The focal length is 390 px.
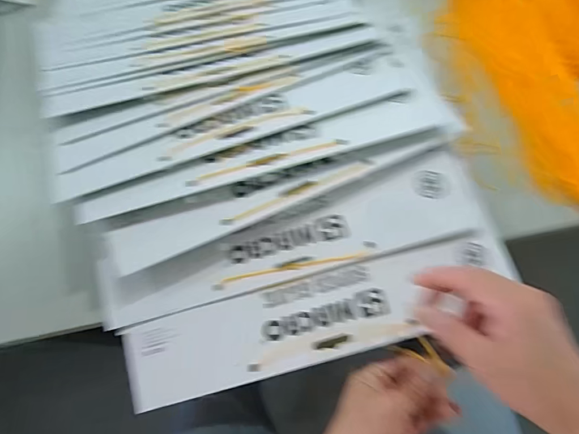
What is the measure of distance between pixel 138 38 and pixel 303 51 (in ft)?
0.64

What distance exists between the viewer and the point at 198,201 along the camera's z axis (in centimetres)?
37.3

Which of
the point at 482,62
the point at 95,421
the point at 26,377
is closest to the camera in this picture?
the point at 482,62

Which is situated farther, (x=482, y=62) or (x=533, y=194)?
(x=482, y=62)

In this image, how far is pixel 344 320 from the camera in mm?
361

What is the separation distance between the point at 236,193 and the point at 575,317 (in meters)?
1.83

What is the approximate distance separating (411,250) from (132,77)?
1.109 ft

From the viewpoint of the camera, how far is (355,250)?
377 mm

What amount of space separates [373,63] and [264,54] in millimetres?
118

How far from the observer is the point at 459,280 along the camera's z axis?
299mm

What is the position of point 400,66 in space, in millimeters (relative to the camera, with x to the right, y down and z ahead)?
(116, -158, 421)

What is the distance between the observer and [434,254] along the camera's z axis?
38.2cm

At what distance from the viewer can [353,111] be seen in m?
0.40

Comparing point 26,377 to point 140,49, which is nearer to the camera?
point 140,49

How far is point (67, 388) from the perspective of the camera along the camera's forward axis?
1316 millimetres

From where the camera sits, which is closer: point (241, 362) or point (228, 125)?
point (241, 362)

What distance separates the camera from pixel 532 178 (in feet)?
1.48

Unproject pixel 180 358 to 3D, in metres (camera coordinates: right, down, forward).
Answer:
(-0.101, 0.131, 0.353)

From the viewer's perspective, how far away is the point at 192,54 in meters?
0.43

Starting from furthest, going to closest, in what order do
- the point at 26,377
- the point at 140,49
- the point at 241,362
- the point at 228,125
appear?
the point at 26,377 → the point at 140,49 → the point at 228,125 → the point at 241,362

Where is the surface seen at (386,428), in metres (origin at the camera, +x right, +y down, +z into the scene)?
(0.082, 0.179, 0.330)

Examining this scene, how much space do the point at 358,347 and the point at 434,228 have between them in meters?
0.14

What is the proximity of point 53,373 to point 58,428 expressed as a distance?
0.630ft
